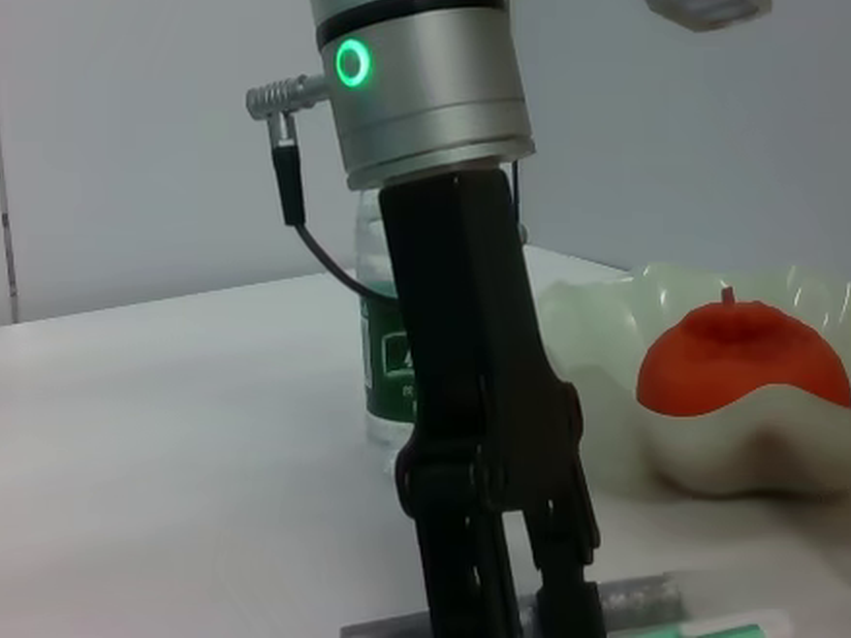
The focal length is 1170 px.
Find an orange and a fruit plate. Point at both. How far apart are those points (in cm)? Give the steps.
Orange: pixel (747, 357), depth ≈ 48.3 cm
Fruit plate: pixel (698, 452), depth ≈ 45.1 cm
Gap across the image ≈ 4.1 cm
Depth gap = 48.3 − 45.1 = 3.2 cm
Distance = √(gap across the image² + depth gap²) = √(4.1² + 3.2²) = 5.2 cm
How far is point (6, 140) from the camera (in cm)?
83.7
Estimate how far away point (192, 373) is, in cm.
69.6
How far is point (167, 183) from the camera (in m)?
0.890
